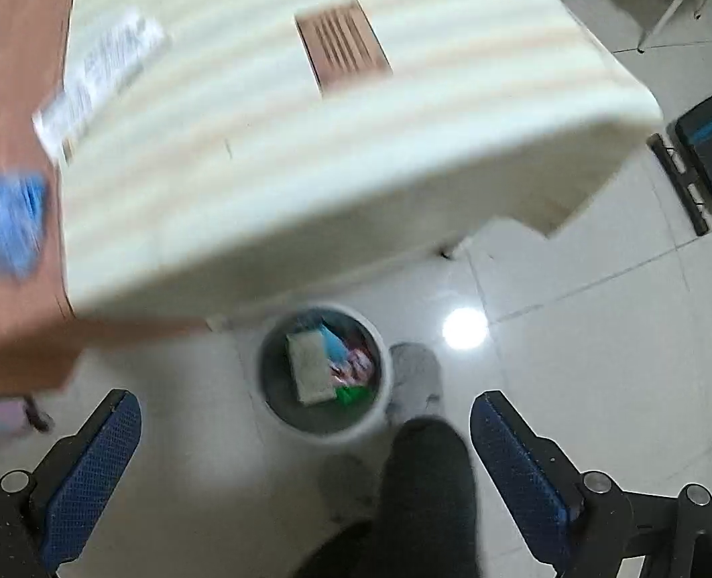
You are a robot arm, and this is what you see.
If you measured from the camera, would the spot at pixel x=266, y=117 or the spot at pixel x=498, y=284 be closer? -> I'd say the spot at pixel x=266, y=117.
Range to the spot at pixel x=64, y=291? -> Approximately 25.7 cm.
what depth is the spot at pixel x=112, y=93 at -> About 26.9 cm from the camera.
